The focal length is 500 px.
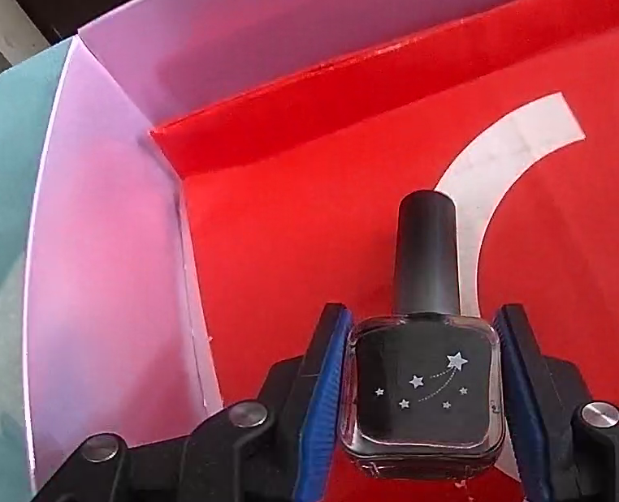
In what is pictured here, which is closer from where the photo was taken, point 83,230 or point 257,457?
point 257,457

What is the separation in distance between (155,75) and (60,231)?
6.4 centimetres

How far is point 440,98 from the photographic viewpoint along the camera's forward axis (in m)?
0.160

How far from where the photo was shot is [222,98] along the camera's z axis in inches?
6.37

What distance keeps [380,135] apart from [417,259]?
57mm

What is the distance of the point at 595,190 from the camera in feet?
0.447

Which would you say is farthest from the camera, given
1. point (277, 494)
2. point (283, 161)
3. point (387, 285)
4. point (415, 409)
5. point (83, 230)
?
point (283, 161)

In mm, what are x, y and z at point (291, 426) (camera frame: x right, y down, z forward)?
(-4, 29, 81)

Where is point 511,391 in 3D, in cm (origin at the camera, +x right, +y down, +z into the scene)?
(3.9, 2.9, 9.2)

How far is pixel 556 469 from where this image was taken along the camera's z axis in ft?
0.213

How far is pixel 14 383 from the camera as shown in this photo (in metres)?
0.178

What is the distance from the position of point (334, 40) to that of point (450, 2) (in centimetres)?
3.9

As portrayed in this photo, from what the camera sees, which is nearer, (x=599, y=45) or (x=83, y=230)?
(x=83, y=230)

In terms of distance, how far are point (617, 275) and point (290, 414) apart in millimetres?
103

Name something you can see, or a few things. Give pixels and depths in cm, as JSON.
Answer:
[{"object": "pink box", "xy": [117, 178], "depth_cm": 14.2}, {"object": "black nail polish bottle", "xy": [426, 372], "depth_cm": 10.2}]

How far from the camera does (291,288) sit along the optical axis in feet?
0.506

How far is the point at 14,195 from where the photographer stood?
0.709ft

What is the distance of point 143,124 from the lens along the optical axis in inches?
6.37
